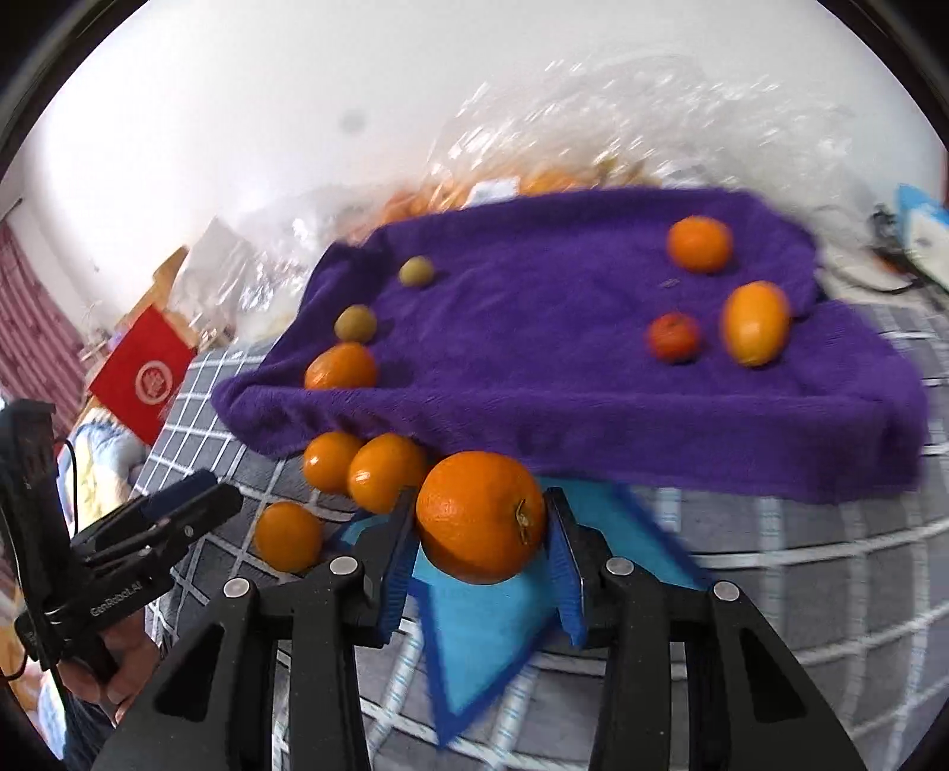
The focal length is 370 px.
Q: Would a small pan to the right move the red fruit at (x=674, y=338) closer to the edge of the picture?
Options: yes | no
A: no
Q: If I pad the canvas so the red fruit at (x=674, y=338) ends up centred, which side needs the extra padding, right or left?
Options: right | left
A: right
